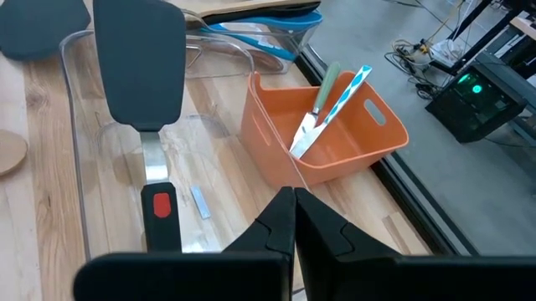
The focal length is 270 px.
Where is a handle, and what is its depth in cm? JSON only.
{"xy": [159, 195], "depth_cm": 21.5}
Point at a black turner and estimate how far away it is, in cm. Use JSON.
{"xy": [140, 25], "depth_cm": 24.0}
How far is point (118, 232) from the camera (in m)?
0.245
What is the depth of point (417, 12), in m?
4.102
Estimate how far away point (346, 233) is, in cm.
6.7
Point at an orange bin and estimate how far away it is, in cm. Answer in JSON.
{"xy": [365, 133], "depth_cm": 41.5}
